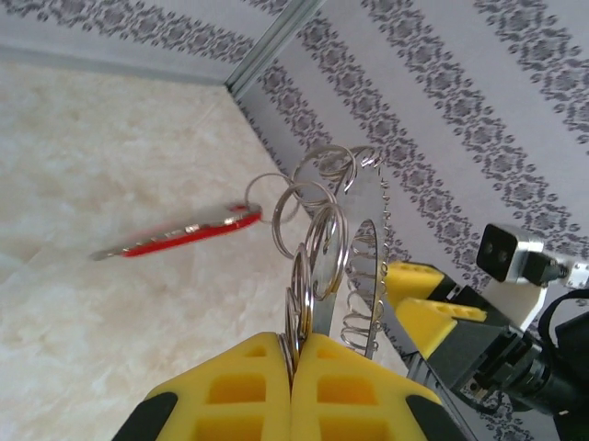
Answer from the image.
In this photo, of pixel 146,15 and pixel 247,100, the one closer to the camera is pixel 146,15.
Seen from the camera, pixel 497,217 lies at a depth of 0.64 m.
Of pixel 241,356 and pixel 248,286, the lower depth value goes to pixel 241,356.
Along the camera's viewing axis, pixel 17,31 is 0.46 m out.
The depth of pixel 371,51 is 0.69 m.
